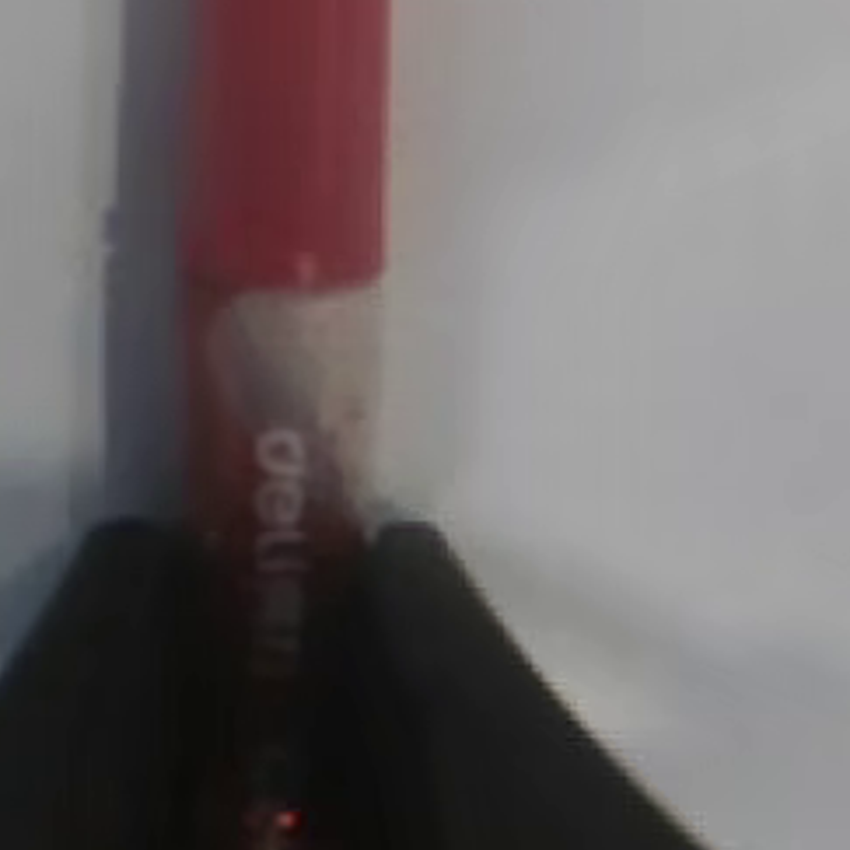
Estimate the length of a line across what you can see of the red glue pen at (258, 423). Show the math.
Actual size ≈ 1.2 cm
Edge pixels: (189, 422), (368, 426)
Apparent size = √((368 - 189)² + (426 - 422)²) = 179 px
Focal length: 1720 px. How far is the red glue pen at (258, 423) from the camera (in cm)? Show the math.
Depth = focal length · actual size / apparent size = 1720 · 1.2 / 179 = 11.5 cm
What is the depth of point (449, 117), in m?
0.118
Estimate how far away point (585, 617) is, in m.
0.124
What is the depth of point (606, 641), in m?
0.124
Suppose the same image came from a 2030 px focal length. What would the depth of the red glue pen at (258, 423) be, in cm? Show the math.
Depth = focal length · actual size / apparent size = 2030 · 1.2 / 179 = 13.6 cm
